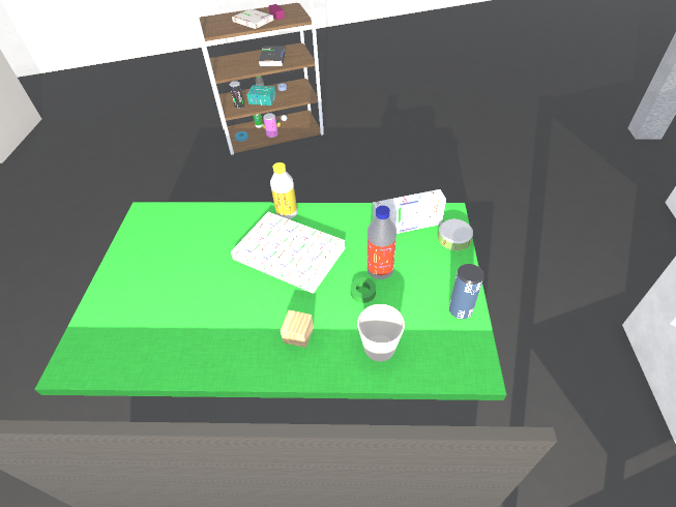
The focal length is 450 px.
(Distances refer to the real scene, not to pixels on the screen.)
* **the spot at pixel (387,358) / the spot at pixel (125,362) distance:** 538 mm
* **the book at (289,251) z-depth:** 1095 mm
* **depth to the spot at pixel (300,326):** 928 mm
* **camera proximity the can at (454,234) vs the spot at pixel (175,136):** the can at (454,234)
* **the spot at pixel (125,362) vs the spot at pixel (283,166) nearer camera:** the spot at pixel (125,362)
